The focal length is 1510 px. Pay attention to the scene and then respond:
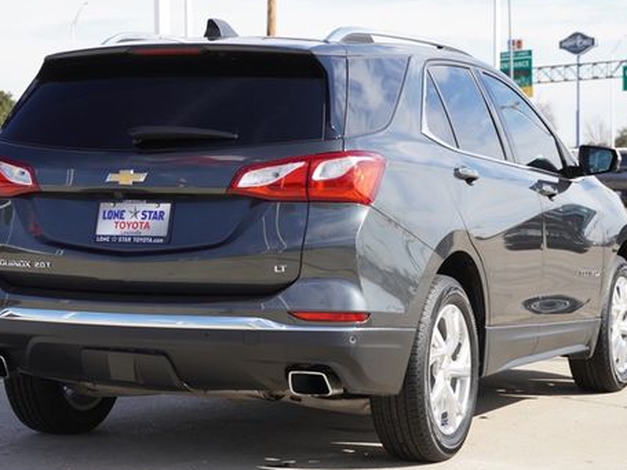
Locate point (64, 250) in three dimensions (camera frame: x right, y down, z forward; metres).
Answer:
(-1.02, 0.06, 6.19)

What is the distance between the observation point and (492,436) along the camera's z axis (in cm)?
737

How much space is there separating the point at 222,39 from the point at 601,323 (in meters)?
3.17

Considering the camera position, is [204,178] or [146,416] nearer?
[204,178]

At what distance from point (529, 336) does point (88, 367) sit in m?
2.44

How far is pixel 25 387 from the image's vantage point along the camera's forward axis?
23.2 feet

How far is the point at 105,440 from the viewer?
23.6ft

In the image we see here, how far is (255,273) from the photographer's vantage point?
5.90m

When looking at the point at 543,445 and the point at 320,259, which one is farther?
the point at 543,445

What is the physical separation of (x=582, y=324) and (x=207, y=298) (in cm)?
301

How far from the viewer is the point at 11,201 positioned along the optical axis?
640 cm

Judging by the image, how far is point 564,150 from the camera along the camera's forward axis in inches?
331

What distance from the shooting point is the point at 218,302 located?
19.4 feet

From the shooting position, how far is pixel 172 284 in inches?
236

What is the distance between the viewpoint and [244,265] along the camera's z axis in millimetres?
5899

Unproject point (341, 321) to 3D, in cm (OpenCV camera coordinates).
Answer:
(11, 34, 588)

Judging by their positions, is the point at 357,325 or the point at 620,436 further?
the point at 620,436

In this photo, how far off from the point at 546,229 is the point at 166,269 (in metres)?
2.50

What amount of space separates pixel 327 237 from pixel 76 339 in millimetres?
1112

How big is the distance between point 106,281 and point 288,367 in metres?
0.82

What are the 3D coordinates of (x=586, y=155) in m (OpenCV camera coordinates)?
(1.53, -0.45, 8.45)
